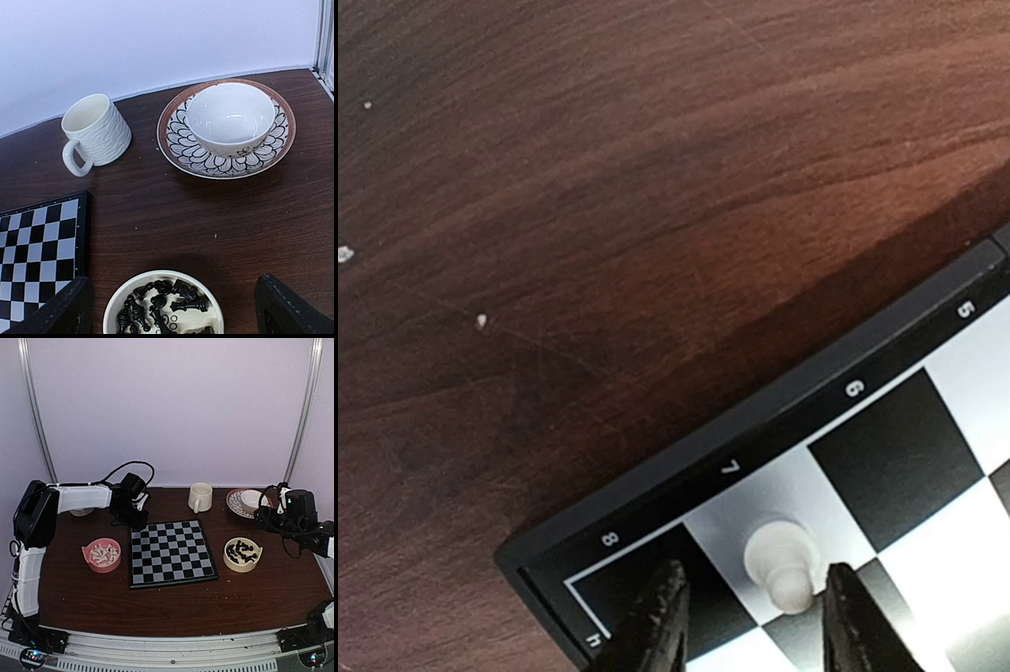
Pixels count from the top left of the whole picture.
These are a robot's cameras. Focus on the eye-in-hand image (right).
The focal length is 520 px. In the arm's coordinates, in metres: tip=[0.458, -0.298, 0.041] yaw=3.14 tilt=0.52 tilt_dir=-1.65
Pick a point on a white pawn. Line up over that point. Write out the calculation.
White pawn: pixel (774, 561)
Going straight down, the gripper lands at: (755, 574)
Gap right in the image ≈ 0.004 m
Gap up in the image ≈ 0.003 m
Image right, in the arm's axes = (cos(yaw), sin(yaw)) = (cos(3.14), sin(3.14)) = (-1.000, 0.002)
Image up, in the arm's axes = (-sin(yaw), cos(yaw)) = (-0.002, -1.000)
Move = gap right × image right + gap up × image up = 0.004 × (-1.000, 0.002) + 0.003 × (-0.002, -1.000) = (-0.004, -0.003) m
Goal = tip + move = (0.458, -0.298) + (-0.004, -0.003) = (0.454, -0.301) m
Distance to move = √((-0.004)² + (-0.003)²) = 0.005 m
Lined up already (within 0.02 m)? 0.005 < 0.02, so yes
